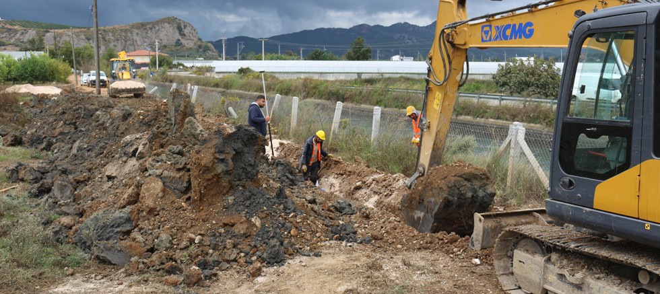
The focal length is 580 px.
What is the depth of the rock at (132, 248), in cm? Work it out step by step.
Edge pixels: (119, 245), (147, 251)
True span ≈ 34.3 cm
Apparent span = sqrt((147 - 119)^2 + (251 - 245)^2) = 29 px
Depth = focal length * true span / apparent span = 580 * 34.3 / 29 = 686.0 cm
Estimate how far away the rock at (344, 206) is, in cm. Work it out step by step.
Edge pixels: (332, 203), (355, 211)
True span ≈ 38.9 cm
Apparent span = sqrt((355 - 332)^2 + (211 - 203)^2) = 24 px
Depth = focal length * true span / apparent span = 580 * 38.9 / 24 = 940.1 cm
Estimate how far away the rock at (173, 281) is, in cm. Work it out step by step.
Edge pixels: (162, 280), (182, 280)
True span ≈ 21.9 cm
Apparent span = 182 - 162 = 20 px
Depth = focal length * true span / apparent span = 580 * 21.9 / 20 = 635.1 cm
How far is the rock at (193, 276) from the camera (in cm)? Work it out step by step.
Edge pixels: (192, 266), (192, 286)
True span ≈ 22.1 cm
Apparent span = 286 - 266 = 20 px
Depth = focal length * true span / apparent span = 580 * 22.1 / 20 = 640.9 cm
